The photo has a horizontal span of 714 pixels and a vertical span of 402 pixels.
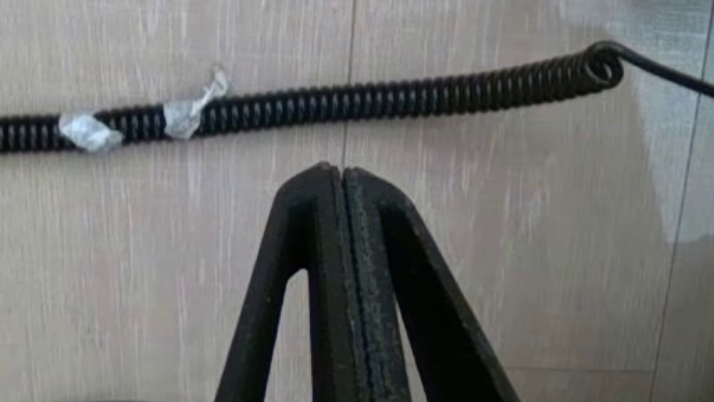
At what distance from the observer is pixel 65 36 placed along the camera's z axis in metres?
0.490

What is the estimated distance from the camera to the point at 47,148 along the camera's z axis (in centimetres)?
48.0

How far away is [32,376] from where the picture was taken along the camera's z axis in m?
0.518

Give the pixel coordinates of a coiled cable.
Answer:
[136, 120]

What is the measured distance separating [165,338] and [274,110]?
6.01 inches

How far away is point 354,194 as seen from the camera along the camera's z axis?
11.1cm

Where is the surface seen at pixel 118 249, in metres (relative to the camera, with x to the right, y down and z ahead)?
(-0.139, 0.028, 0.510)

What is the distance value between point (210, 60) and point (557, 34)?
19.5cm

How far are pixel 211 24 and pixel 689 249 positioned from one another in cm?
31.0

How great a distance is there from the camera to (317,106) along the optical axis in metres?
0.485

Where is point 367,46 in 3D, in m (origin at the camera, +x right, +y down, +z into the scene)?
(0.004, -0.086, 0.510)

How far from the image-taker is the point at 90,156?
496mm

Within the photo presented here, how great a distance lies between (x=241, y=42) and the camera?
1.645 ft

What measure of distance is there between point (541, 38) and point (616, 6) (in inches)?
1.75

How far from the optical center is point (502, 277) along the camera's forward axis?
543mm
